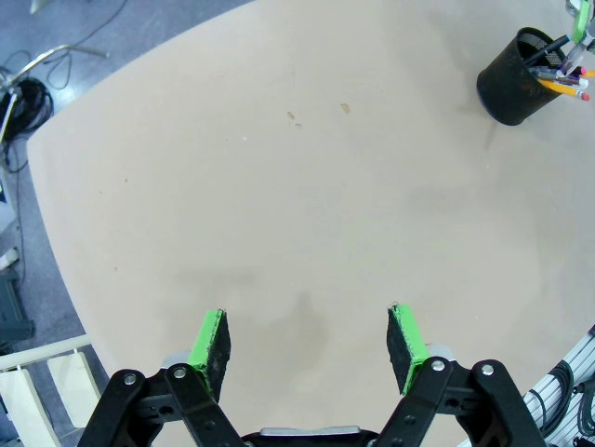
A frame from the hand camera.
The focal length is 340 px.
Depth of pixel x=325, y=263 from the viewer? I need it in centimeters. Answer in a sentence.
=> Its depth is about 32.5 centimetres.
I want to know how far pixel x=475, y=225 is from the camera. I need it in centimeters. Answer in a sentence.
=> It's 32.9 centimetres away.
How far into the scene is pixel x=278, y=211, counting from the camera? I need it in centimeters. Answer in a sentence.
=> I'd estimate 32.9 centimetres.
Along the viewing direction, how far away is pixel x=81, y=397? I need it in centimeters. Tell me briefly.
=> Roughly 31.2 centimetres from the viewpoint.
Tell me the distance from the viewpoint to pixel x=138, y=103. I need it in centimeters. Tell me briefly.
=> 33.9 centimetres from the camera.
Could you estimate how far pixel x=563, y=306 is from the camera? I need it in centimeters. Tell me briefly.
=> Estimated at 32.1 centimetres.
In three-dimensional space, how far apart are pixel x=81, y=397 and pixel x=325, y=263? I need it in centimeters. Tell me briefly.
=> Best guess: 33.6 centimetres.
